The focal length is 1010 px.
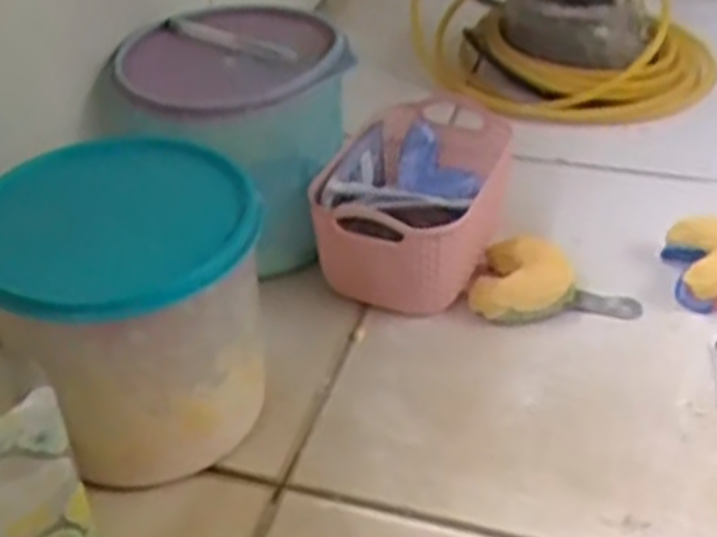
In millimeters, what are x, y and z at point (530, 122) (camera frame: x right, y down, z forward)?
(151, -129, 895)

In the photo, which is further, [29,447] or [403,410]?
[403,410]

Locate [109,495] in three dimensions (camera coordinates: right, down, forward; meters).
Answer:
(-0.147, 0.134, 0.588)

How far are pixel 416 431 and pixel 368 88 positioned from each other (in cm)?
49.3

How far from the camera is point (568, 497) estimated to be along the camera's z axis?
0.586 m

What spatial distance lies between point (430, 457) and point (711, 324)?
22.8cm

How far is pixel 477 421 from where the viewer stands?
63.6 centimetres

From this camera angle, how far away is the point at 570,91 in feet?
3.014

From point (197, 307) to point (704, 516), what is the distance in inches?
12.09

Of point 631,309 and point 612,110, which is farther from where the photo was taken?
point 612,110

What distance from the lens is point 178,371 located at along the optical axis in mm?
546

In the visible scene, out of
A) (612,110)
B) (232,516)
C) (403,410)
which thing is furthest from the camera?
(612,110)

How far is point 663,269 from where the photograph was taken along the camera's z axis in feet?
2.437

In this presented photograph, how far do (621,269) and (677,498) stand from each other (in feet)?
0.689

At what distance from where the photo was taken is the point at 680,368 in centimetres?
66.5

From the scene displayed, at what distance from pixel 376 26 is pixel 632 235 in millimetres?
422

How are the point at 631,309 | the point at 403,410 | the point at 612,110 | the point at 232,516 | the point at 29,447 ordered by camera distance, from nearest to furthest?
the point at 29,447 < the point at 232,516 < the point at 403,410 < the point at 631,309 < the point at 612,110

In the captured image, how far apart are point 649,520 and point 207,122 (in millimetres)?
367

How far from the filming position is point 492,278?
72.0cm

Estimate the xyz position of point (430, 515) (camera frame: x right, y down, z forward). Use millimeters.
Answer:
(41, 141, 577)

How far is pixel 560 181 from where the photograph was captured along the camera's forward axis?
835mm

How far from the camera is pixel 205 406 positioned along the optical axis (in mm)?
568

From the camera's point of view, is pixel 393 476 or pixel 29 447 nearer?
pixel 29 447
